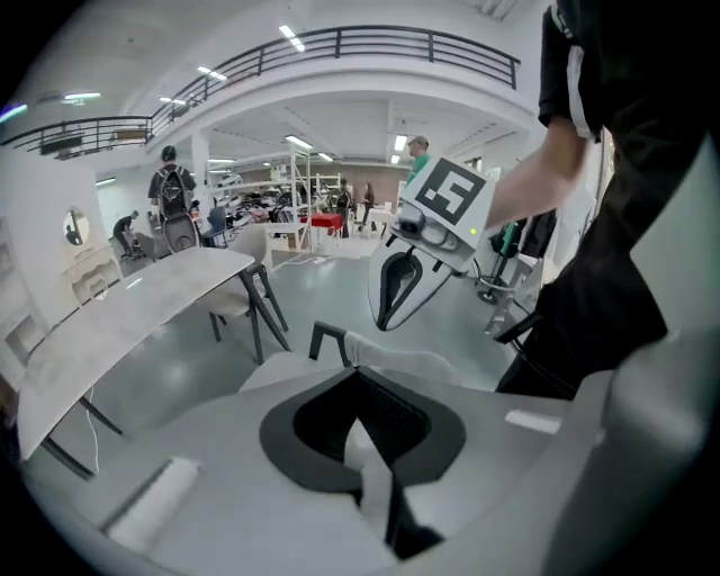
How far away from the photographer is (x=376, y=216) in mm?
4712

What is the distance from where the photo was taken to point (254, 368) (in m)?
1.022

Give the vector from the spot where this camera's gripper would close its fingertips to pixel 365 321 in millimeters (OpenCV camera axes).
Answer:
(94, 309, 1502)

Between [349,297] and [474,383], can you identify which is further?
[349,297]

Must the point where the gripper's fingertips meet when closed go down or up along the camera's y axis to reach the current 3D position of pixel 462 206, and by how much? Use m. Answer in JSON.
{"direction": "up", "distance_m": 0.127}

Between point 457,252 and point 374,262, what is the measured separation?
97 mm

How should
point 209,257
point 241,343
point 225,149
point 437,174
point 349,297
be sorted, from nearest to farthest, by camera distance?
point 437,174, point 209,257, point 241,343, point 349,297, point 225,149

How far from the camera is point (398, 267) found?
0.702ft

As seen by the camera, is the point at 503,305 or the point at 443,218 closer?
the point at 443,218

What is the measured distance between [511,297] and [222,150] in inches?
297.35

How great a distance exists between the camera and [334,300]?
1.844 metres

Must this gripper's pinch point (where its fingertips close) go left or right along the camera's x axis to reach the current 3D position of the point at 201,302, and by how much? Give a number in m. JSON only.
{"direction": "left", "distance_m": 0.959}

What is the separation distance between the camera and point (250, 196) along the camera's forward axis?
2745mm

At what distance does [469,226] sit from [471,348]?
5.453 feet

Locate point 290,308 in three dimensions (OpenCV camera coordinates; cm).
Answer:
(-65.5, 25.7, 167.1)

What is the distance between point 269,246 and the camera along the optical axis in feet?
3.528

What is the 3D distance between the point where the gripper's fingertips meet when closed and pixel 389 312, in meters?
0.088

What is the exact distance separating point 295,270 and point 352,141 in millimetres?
4799

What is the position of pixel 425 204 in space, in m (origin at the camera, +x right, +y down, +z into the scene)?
(0.073, -0.082, 0.157)

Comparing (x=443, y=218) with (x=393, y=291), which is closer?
(x=443, y=218)

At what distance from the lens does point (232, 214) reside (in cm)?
295.1

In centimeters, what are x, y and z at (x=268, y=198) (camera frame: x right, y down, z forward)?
(-154.5, -153.6, 265.9)

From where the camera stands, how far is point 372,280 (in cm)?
20.8

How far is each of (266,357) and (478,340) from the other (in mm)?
1898

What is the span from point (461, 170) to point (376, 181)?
23.179 feet

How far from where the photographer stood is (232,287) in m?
1.056

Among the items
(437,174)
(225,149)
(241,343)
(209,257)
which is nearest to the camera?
(437,174)
